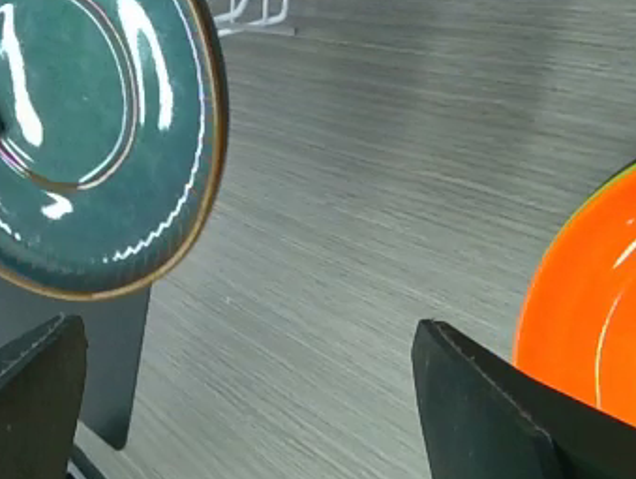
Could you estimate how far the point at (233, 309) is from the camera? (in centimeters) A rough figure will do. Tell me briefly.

Roughly 43 cm.

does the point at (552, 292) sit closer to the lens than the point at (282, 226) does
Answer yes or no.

yes

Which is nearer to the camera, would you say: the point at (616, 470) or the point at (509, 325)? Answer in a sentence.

Pretty sure it's the point at (616, 470).

